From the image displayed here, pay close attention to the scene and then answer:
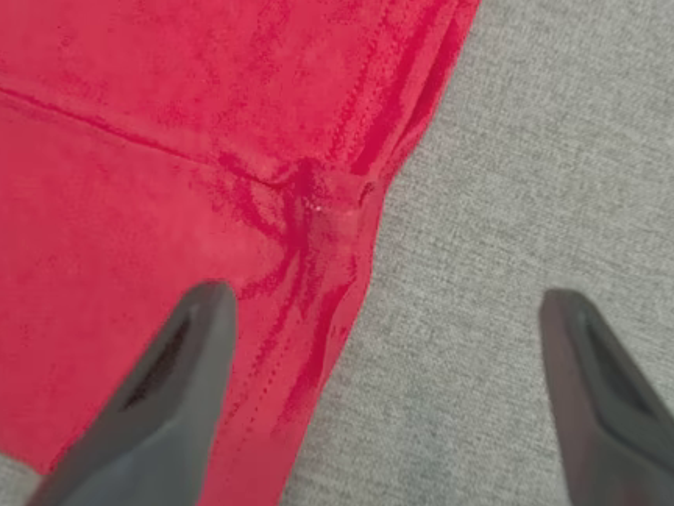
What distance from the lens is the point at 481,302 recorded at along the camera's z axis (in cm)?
19.6

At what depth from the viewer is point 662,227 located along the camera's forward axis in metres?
0.202

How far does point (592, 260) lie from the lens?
0.199 metres

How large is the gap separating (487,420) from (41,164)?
0.128 meters

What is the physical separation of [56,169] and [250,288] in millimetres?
57

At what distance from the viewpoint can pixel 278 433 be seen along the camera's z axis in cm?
18.5

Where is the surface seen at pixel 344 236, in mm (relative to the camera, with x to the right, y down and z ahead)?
(2, -4, 191)

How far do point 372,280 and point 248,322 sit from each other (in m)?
0.033

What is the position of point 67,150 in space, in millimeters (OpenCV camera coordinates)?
(-68, -26, 194)

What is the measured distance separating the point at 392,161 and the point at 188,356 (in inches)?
4.57

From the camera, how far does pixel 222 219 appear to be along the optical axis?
0.193m

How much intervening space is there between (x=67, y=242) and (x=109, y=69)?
4.6 centimetres

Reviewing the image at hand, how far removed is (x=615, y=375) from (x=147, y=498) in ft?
0.176

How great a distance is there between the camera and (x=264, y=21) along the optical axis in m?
0.203

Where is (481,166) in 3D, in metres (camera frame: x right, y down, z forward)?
(0.038, -0.023, 0.202)

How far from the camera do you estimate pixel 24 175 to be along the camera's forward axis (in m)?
0.192

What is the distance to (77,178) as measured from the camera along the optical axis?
19.3cm

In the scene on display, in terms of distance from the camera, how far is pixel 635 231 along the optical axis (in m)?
0.201
